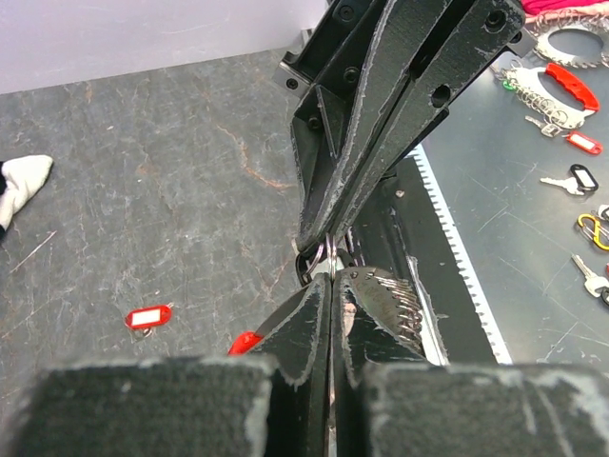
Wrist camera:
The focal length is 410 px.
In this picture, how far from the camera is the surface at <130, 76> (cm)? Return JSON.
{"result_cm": 75.8}
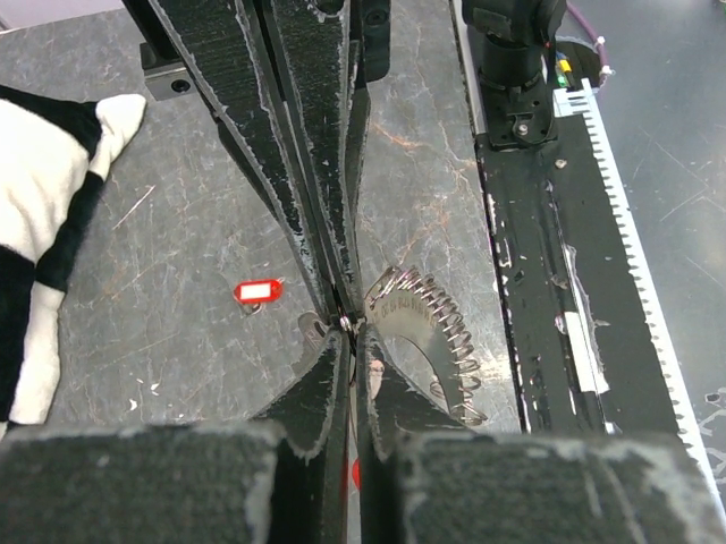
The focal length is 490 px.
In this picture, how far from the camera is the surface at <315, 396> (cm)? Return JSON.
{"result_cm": 9.2}
